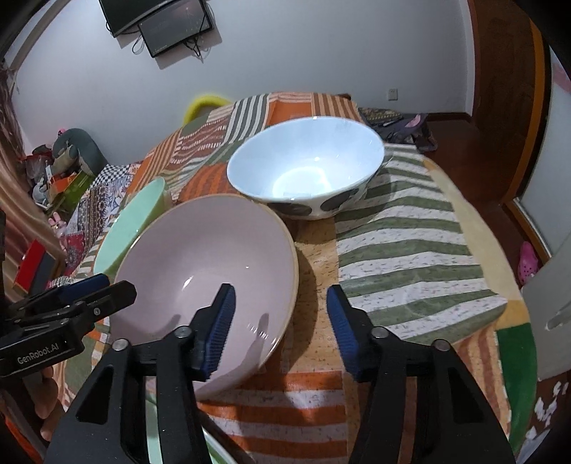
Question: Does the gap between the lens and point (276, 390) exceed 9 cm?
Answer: Yep

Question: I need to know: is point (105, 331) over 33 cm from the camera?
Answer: Nope

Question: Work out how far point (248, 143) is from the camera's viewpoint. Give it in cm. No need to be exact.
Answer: 22 cm

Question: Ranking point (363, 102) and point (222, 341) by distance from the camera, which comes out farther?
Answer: Point (363, 102)

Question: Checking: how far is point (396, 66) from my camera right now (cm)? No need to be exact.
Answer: 100 cm

